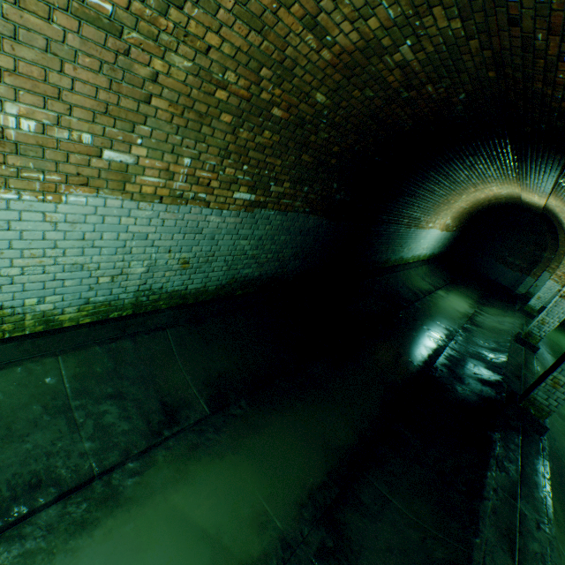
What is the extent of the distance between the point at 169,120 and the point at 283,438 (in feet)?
13.0

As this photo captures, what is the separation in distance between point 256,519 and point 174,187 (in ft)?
11.9

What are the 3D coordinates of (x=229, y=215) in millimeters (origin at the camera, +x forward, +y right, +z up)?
(3947, -734, 931)

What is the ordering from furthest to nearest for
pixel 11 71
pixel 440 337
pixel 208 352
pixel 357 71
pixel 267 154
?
1. pixel 440 337
2. pixel 208 352
3. pixel 267 154
4. pixel 357 71
5. pixel 11 71

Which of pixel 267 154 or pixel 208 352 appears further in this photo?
pixel 208 352

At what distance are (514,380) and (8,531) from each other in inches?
352

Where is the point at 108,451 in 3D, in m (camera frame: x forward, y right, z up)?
(2.84, -1.75, -1.70)

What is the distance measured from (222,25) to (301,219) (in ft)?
10.4

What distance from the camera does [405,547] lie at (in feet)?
9.78

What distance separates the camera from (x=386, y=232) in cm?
851

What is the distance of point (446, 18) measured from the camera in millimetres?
2457

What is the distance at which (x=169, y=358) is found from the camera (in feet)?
12.8

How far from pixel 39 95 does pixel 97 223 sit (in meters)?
1.11

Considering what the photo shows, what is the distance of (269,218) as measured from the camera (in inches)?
179

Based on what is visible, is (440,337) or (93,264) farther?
(440,337)

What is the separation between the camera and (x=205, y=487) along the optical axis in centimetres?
299

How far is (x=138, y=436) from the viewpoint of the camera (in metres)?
3.06

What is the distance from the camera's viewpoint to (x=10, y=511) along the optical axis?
7.40ft

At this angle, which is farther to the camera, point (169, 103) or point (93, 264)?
point (93, 264)

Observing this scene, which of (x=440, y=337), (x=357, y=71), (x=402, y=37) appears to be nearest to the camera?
(x=402, y=37)

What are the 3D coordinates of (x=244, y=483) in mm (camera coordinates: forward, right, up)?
(3166, -430, -2251)

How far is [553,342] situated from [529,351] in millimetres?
4943

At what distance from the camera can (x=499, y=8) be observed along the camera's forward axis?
2.10 metres
